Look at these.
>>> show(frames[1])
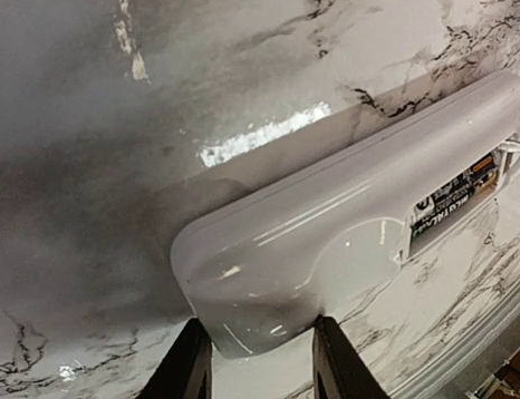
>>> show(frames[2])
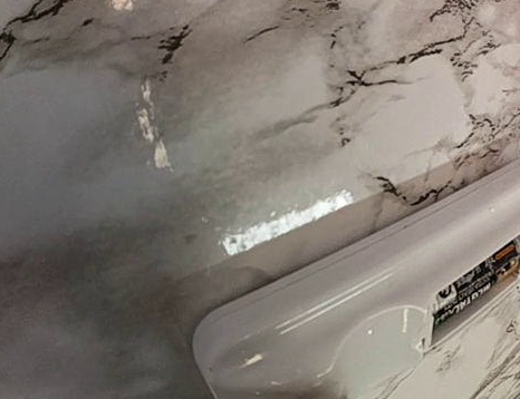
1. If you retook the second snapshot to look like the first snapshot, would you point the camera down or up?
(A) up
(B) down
B
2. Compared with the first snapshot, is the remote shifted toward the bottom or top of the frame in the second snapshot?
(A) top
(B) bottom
B
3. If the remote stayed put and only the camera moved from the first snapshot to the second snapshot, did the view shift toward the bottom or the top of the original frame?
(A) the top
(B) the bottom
A
